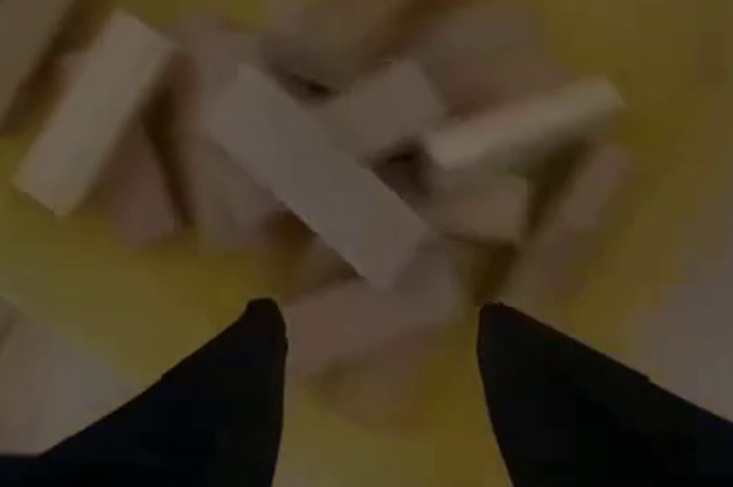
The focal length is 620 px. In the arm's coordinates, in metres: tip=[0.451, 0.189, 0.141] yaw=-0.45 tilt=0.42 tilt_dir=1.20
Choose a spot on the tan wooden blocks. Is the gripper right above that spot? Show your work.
Tan wooden blocks: at (290, 165)
Where the gripper would land: (377, 307)
Gap right in the picture ≈ -0.025 m
Gap up in the picture ≈ 0.043 m
Picture right, in the arm's axes = (cos(yaw), sin(yaw)) = (cos(-0.45), sin(-0.45)) = (0.900, -0.435)
Picture up, in the arm's axes = (-sin(yaw), cos(yaw)) = (0.435, 0.900)
Move = gap right × picture right + gap up × picture up = -0.025 × (0.900, -0.435) + 0.043 × (0.435, 0.900) = (-0.004, 0.050) m
New position = tip + move = (0.451, 0.189) + (-0.004, 0.050) = (0.447, 0.239) m
Length of the move = √((-0.004)² + 0.050²) = 0.050 m
Lined up (within 0.02 m)? 0.050 ≥ 0.02, so no
